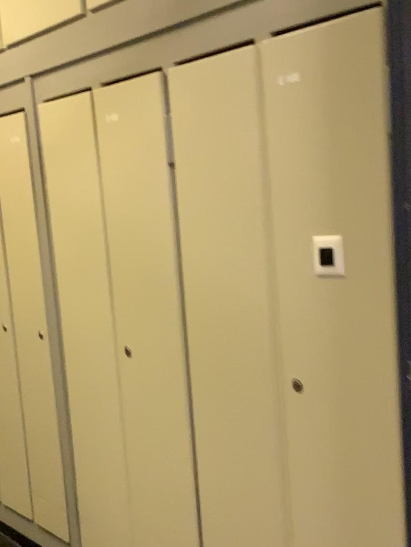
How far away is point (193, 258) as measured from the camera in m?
2.15

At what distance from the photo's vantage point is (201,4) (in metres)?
2.02

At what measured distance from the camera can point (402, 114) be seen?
138 centimetres

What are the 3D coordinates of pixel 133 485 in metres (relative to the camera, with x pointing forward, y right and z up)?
(2.55, -0.23, -0.68)

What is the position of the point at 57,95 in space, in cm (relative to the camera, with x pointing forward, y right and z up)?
(266, -48, 58)

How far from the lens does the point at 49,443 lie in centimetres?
299

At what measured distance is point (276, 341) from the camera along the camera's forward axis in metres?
1.93

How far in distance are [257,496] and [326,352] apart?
1.60ft

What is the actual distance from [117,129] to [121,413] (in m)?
0.89

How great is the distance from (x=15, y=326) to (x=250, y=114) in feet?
5.18

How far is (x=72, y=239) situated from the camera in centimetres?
267

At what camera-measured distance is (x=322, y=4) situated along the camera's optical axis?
1.71 m

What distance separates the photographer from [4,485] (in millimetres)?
3409

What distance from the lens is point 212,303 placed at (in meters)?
2.11

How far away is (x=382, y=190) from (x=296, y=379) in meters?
0.52

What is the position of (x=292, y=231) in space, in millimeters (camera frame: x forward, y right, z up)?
(1842, 198, 95)
